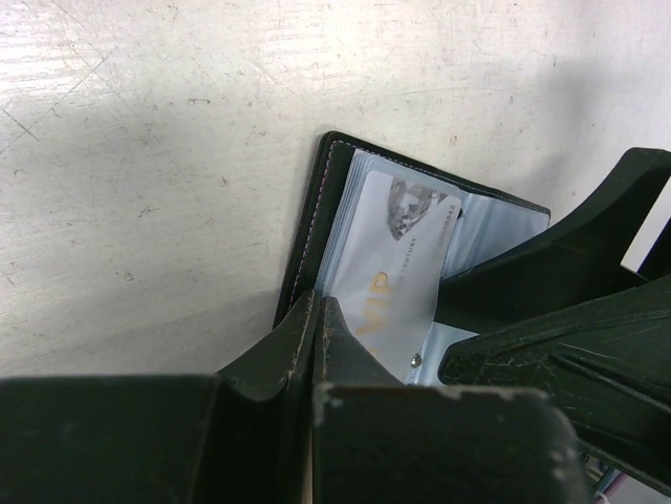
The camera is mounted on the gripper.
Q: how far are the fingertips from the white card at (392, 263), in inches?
about 1.4 inches
